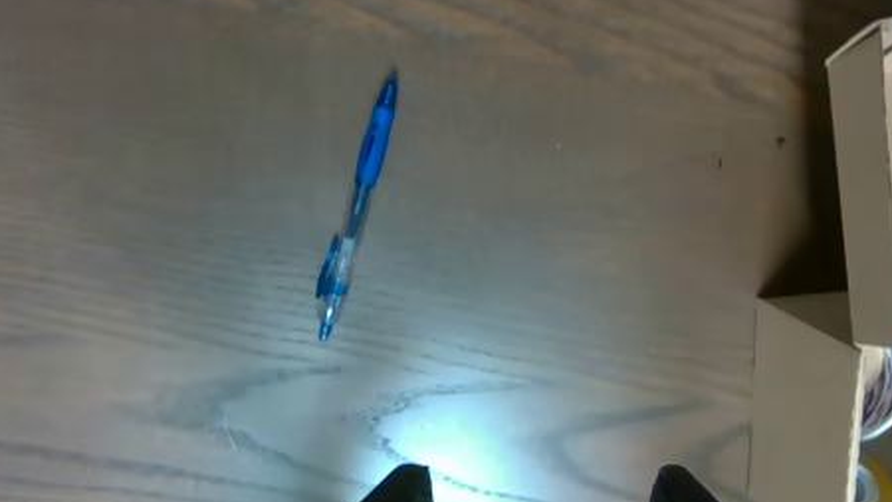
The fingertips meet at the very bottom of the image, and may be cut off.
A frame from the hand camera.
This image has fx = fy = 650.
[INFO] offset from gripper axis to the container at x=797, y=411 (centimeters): right: 14, down: 15
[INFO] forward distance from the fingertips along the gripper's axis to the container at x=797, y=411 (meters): 0.21
